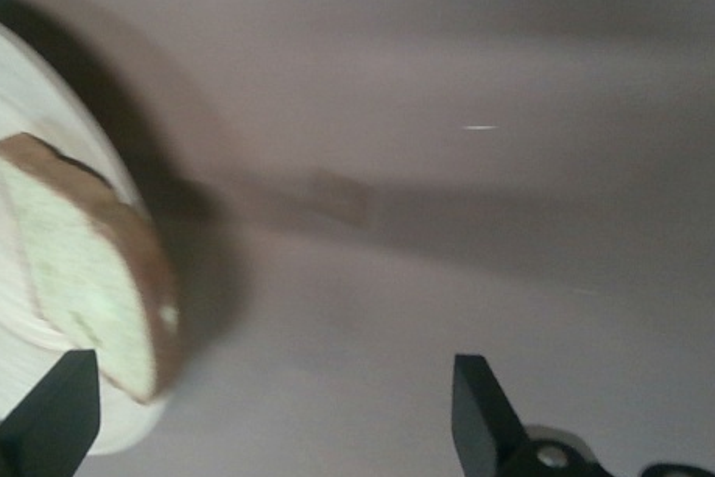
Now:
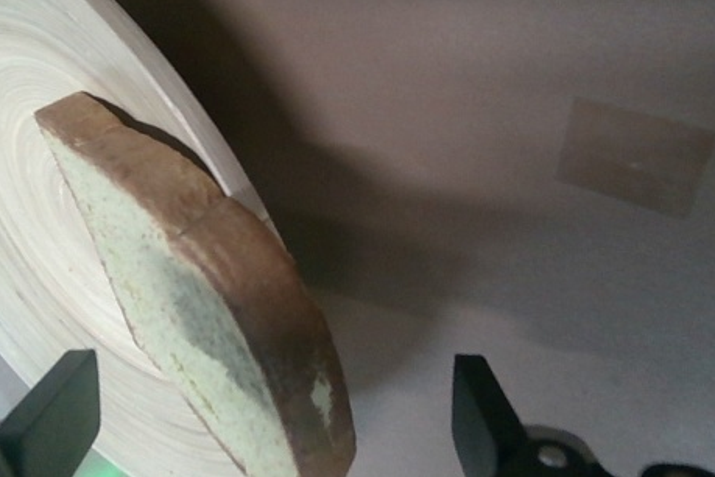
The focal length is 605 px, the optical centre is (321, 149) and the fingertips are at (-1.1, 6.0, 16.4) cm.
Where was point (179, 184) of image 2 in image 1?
[98, 196]
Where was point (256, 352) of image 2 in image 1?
[138, 286]
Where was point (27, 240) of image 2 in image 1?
out of view
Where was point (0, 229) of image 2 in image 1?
out of view
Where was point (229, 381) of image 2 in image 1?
[116, 314]
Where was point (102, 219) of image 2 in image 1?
[34, 218]
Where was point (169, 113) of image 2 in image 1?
[90, 152]
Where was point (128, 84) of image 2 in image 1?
[61, 131]
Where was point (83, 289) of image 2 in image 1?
out of view
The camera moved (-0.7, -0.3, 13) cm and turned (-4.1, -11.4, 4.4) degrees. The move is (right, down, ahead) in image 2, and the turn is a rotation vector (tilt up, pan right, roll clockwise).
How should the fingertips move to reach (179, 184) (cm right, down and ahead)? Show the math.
In image 1: (98, 196)
Lens distortion: small
With the camera's turn undone = (98, 196) rotated by (4.1, 11.4, -4.4) degrees = (230, 163)
Shift in x = 230 − 179 = 51 px
Pixels from centre = 230 − 321 = -91 px
Depth = (focal length × move right − pixels from centre × move ahead) / shift = (605 × (-0.7) − (-91) × 13) / 51 = (-423.5 − (-1183)) / 51 = 759.5 / 51 = 14.9 cm
Right of the camera = (x − centre x) × depth / focal length = (179 − 321) × 14.9 / 605 = -3.5 cm
Down from the camera = (y − centre y) × depth / focal length = (184 − 149) × 14.9 / 605 = 0.9 cm
From the fingertips = (right, down, depth) − fingertips = (-3.5, 0.9, 14.9) − (-1.1, 6.0, 16.4) = (-2.4, -5.1, -1.5) cm
Between the fingers? no
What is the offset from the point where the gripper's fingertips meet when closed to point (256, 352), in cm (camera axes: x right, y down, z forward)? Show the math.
In image 1: (138, 286)
Lens distortion: small
With the camera's turn undone = (138, 286) rotated by (4.1, 11.4, -4.4) degrees = (274, 245)
Shift in y = 245 − 352 = -107 px
Pixels from centre = 245 − 149 = 96 px
Depth = (focal length × move down − pixels from centre × move ahead) / shift = (605 × (-0.3) − 96 × 13) / (-107) = (-181.5 − 1248) / (-107) = -1429.5 / (-107) = 13.4 cm
Right of the camera = (x − centre x) × depth / focal length = (256 − 321) × 13.4 / 605 = -1.4 cm
Down from the camera = (y − centre y) × depth / focal length = (352 − 149) × 13.4 / 605 = 4.5 cm
From the fingertips = (right, down, depth) − fingertips = (-1.4, 4.5, 13.4) − (-1.1, 6.0, 16.4) = (-0.3, -1.5, -3.0) cm
Between the fingers? maybe
